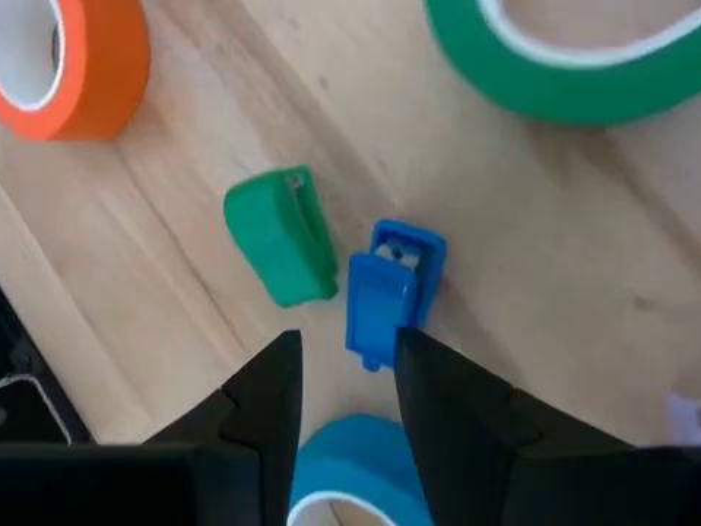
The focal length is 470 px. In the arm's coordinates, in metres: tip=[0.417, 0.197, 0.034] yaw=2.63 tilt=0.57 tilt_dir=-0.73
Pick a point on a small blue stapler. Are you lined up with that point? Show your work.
Small blue stapler: at (390, 278)
Going straight down, the gripper lands at: (370, 328)
Gap right in the image ≈ 0.006 m
Gap up in the image ≈ 0.015 m
Image right, in the arm's axes = (cos(yaw), sin(yaw)) = (cos(2.63), sin(2.63)) = (-0.872, 0.490)
Image up, in the arm's axes = (-sin(yaw), cos(yaw)) = (-0.490, -0.872)
Move = gap right · image right + gap up · image up = 0.006 · (-0.872, 0.490) + 0.015 · (-0.490, -0.872) = (-0.013, -0.010) m
Target = tip + move = (0.417, 0.197) + (-0.013, -0.010) = (0.404, 0.187) m
Length of the move = √((-0.013)² + (-0.010)²) = 0.016 m
Lined up (within 0.02 m)? 0.016 < 0.02, so yes
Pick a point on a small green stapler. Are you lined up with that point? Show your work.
Small green stapler: at (282, 256)
Going straight down, the gripper lands at: (370, 328)
Gap right in the image ≈ -0.025 m
Gap up in the image ≈ 0.017 m
Image right, in the arm's axes = (cos(yaw), sin(yaw)) = (cos(2.63), sin(2.63)) = (-0.872, 0.490)
Image up, in the arm's axes = (-sin(yaw), cos(yaw)) = (-0.490, -0.872)
Move = gap right · image right + gap up · image up = -0.025 · (-0.872, 0.490) + 0.017 · (-0.490, -0.872) = (0.013, -0.027) m
Target = tip + move = (0.417, 0.197) + (0.013, -0.027) = (0.430, 0.170) m
Length of the move = √(0.013² + (-0.027)²) = 0.030 m
Lined up (within 0.02 m)? 0.030 ≥ 0.02, so no
